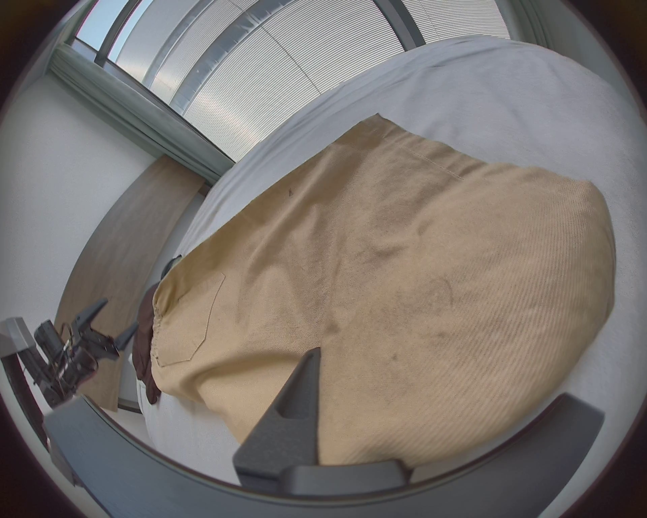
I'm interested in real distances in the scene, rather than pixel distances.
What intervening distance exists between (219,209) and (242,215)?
16.32 inches

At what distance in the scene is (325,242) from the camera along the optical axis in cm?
12.3

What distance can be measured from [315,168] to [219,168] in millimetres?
1243

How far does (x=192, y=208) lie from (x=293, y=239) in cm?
124.8

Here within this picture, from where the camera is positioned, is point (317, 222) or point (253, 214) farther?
point (253, 214)

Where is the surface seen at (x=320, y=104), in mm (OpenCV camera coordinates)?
(-7, -554, 500)

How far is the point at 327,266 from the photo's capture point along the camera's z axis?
112mm

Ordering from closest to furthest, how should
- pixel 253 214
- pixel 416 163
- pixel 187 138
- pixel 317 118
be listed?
pixel 416 163 < pixel 253 214 < pixel 317 118 < pixel 187 138

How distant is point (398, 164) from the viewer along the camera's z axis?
11.7cm

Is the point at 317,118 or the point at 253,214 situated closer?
the point at 253,214

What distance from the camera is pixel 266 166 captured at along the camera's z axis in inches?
15.40

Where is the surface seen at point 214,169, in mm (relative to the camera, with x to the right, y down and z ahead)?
(-757, -626, 1021)

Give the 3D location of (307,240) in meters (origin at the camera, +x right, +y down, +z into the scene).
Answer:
(-0.012, -0.014, 0.134)

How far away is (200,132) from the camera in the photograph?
871 mm

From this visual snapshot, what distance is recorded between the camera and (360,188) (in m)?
0.129

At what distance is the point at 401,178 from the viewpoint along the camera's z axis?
109mm

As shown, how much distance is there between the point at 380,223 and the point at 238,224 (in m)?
0.159

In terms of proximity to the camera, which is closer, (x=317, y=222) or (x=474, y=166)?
(x=474, y=166)

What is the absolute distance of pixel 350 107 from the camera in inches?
11.24

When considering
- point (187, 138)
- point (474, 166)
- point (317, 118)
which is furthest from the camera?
point (187, 138)

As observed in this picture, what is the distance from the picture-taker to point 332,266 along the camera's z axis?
108 millimetres

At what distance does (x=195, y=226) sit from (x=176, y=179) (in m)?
0.618

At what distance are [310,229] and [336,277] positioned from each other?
5.3 cm
